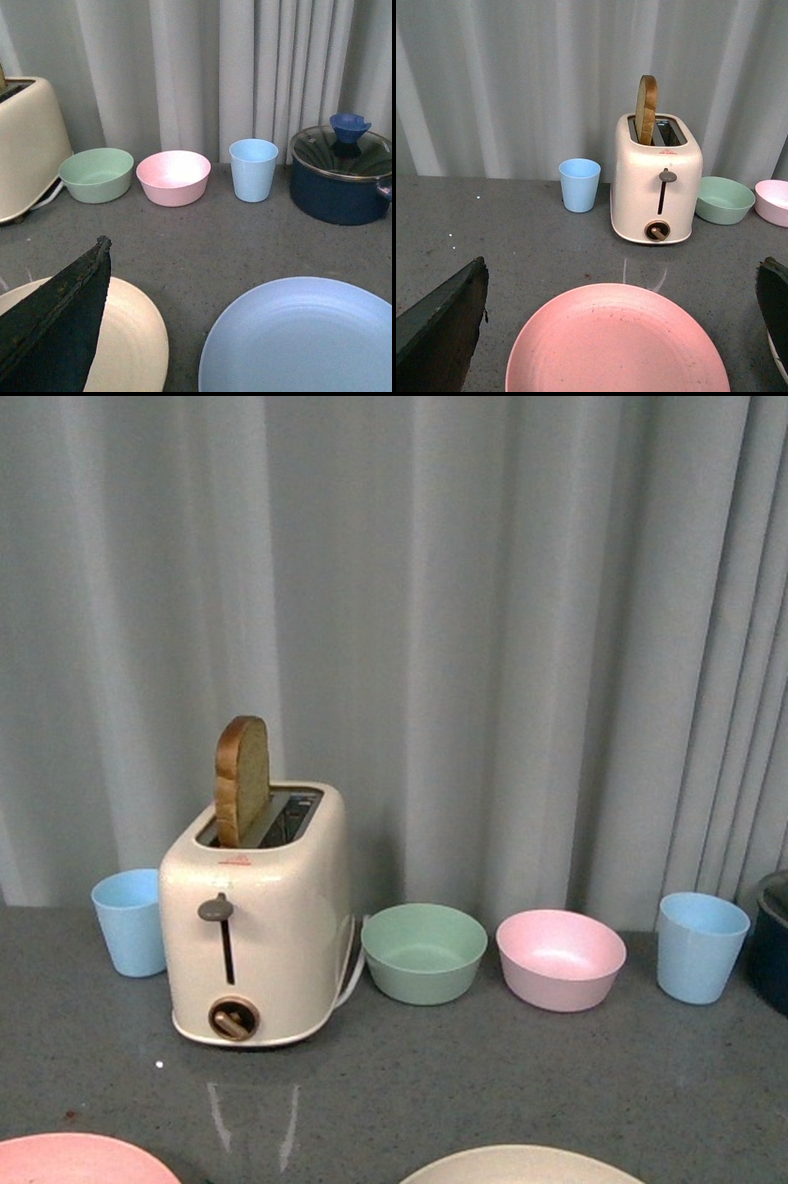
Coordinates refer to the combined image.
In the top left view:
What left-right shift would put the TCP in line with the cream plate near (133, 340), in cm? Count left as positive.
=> 10.5
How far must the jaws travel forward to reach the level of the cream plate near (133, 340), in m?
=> 0.156
